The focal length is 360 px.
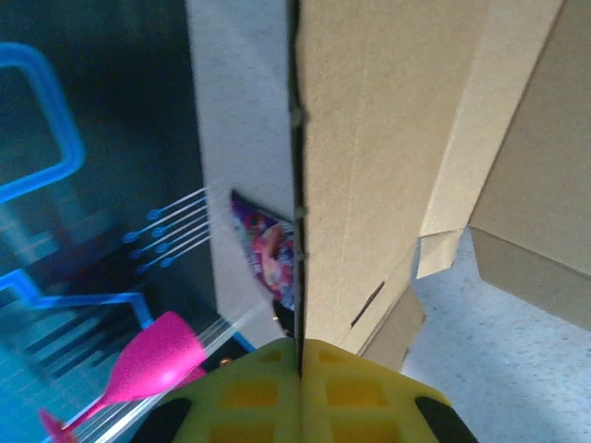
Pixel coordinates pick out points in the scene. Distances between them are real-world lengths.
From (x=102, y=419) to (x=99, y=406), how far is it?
1.089 ft

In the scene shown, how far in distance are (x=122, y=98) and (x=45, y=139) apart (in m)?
0.083

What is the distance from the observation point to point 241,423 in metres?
0.058

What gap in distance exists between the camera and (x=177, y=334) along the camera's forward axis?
17.75 inches

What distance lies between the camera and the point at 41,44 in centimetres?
29.3

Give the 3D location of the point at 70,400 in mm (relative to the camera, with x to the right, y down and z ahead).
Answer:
(-374, 290, 591)

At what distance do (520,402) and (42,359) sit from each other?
579mm

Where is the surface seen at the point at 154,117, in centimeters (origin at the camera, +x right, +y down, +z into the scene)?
(-16.2, -12.3, 41.0)

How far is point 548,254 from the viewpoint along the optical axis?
23.2 cm

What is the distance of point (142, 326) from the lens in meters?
0.627

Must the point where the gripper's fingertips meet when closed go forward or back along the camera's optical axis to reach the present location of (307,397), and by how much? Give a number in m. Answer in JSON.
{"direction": "back", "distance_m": 0.029}

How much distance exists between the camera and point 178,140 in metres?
0.455

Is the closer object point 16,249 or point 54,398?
point 16,249

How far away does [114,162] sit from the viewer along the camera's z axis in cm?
40.6

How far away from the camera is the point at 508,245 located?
24.9 cm

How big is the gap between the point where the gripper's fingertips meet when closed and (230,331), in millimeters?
790

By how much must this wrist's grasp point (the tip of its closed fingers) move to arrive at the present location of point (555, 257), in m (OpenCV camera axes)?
(0.165, -0.014, 0.137)

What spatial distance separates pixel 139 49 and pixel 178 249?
12.28 inches

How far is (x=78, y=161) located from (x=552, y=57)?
0.405 meters

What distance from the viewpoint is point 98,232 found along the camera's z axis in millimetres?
443

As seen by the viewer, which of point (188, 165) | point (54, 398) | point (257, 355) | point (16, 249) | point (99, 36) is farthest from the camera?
point (54, 398)

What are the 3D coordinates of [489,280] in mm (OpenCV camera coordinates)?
(151, 43, 280)

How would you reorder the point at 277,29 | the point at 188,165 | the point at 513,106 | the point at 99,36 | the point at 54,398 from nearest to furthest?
the point at 513,106
the point at 277,29
the point at 99,36
the point at 188,165
the point at 54,398

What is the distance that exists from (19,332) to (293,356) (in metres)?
0.506

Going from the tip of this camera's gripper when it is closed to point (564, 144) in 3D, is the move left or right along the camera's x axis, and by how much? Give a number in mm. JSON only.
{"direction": "right", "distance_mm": 145}

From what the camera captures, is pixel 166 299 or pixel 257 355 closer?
pixel 257 355

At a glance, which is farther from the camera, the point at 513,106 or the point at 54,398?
the point at 54,398
